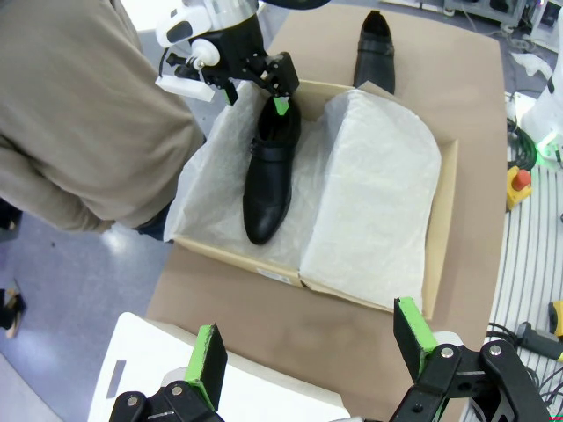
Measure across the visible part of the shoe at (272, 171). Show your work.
Actual size ≈ 7.4 cm
Endpoints: (249, 168), (291, 174)
Apparent size = √((291 − 249)² + (174 − 168)²) = 42 px
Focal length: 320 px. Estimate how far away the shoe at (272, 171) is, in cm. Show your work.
Depth = focal length × actual size ÷ apparent size = 320 × 7.4 ÷ 42 = 56.4 cm
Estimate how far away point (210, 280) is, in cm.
55.7
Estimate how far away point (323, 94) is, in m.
0.55
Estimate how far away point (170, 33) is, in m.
0.33
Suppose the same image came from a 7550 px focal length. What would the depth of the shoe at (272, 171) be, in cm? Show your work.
Depth = focal length × actual size ÷ apparent size = 7550 × 7.4 ÷ 42 = 1330.2 cm
